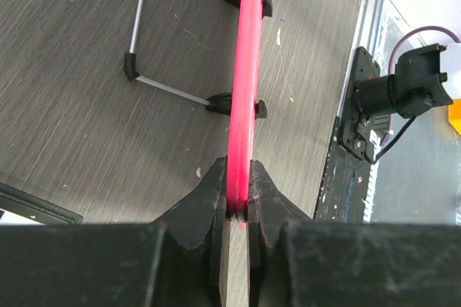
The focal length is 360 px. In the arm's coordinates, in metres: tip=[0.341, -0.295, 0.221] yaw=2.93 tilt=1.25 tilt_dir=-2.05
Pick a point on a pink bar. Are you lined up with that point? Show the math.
Pink bar: at (238, 111)
Spot straight below the gripper: (86, 195)
Offset right in the picture ≈ -0.032 m (measured parallel to the ground, though from here the point appears right of the landing spot)
Offset up in the picture ≈ 0.007 m
Picture right, in the arm's axes = (cos(yaw), sin(yaw)) = (cos(2.93), sin(2.93)) = (-0.978, 0.210)
Picture up, in the arm's axes = (-sin(yaw), cos(yaw)) = (-0.210, -0.978)
Move = offset right * picture right + offset up * picture up = -0.032 * (-0.978, 0.210) + 0.007 * (-0.210, -0.978) = (0.030, -0.014) m
Goal = tip + move = (0.341, -0.295) + (0.030, -0.014) = (0.371, -0.309) m
Length of the move = sqrt(0.030^2 + (-0.014)^2) = 0.033 m
Lined up (within 0.02 m)? 0.033 >= 0.02, so no
